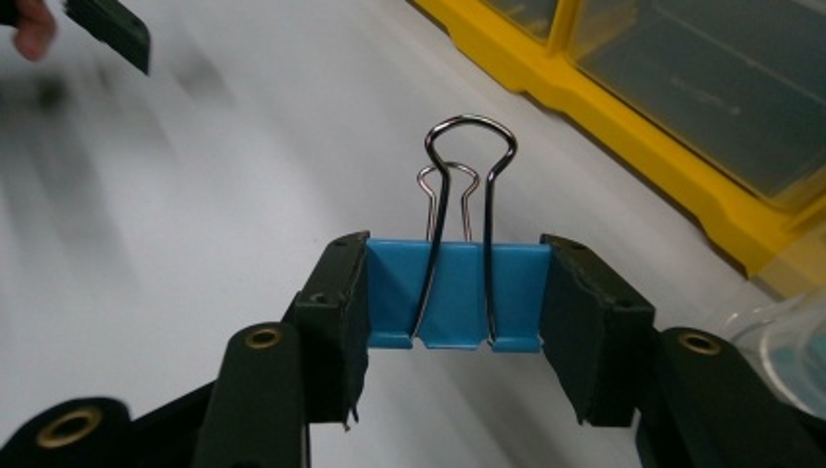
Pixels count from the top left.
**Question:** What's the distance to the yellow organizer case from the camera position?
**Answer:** Roughly 20.7 centimetres.

